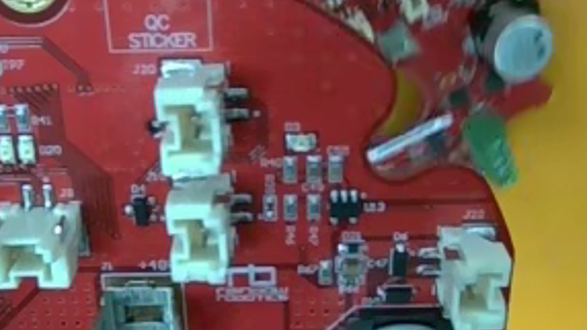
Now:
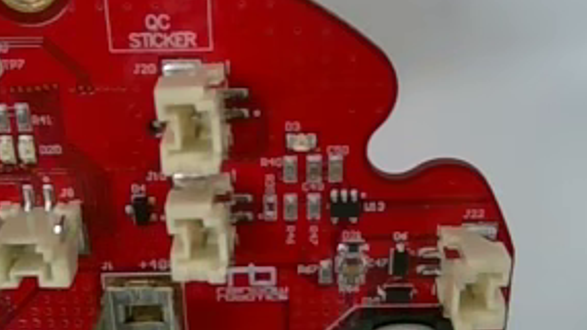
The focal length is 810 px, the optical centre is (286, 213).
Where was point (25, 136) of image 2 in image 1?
moved
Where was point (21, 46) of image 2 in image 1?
moved
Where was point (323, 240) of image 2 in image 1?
moved
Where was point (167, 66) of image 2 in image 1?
moved
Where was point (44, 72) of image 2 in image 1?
moved
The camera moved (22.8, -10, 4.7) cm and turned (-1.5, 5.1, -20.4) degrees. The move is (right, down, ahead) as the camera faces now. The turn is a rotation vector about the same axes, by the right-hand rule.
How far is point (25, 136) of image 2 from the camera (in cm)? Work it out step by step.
Same point in image 1: it moved, so can't triangulate
Depth: about 8.1 cm
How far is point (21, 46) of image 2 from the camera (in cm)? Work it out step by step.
Same point in image 1: it moved, so can't triangulate
Depth: about 7.7 cm
